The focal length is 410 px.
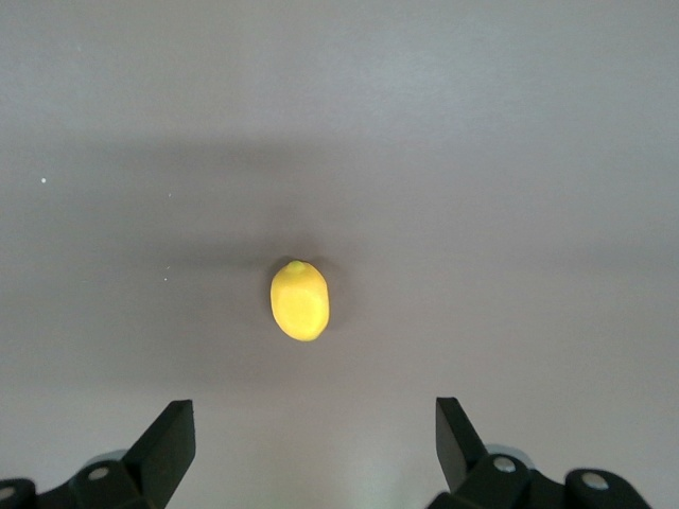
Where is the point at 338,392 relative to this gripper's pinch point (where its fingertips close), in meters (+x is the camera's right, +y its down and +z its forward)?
(0.007, 0.112, 0.351)

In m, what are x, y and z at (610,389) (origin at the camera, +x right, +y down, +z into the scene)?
(0.340, 0.170, 0.516)

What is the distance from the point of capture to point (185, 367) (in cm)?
50.1

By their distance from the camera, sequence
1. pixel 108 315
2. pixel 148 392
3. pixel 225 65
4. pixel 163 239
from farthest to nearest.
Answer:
pixel 148 392, pixel 108 315, pixel 163 239, pixel 225 65

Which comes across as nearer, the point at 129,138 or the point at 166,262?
the point at 129,138

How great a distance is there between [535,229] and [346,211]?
20.8cm

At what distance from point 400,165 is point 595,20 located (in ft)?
0.73

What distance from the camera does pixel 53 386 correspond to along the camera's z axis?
0.51m

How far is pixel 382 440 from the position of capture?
1.769ft

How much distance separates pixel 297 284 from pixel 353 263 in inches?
2.98

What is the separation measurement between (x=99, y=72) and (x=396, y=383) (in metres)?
0.47

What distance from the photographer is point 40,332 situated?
485 millimetres

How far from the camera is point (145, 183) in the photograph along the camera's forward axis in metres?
0.43

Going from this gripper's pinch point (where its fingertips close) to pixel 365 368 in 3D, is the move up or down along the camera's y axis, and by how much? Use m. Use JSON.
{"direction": "down", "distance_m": 0.078}

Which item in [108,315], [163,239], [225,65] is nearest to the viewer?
[225,65]

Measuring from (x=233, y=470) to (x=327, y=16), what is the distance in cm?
55.9

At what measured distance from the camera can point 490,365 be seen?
50.3 centimetres

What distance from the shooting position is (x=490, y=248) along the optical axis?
0.45 m

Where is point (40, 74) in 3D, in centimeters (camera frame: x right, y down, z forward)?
(-29.2, -17.6, 39.5)

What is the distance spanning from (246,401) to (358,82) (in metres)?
0.40

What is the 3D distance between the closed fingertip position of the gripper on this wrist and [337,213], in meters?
0.30

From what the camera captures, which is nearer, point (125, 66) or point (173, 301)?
point (125, 66)

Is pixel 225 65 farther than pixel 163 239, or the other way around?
pixel 163 239

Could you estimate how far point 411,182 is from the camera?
0.43m

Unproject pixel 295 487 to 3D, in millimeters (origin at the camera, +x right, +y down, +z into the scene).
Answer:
(-65, 320, 564)

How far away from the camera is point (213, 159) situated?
1.383ft

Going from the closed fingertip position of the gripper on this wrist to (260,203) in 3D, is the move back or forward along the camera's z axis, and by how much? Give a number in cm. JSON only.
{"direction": "forward", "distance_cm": 27.3}
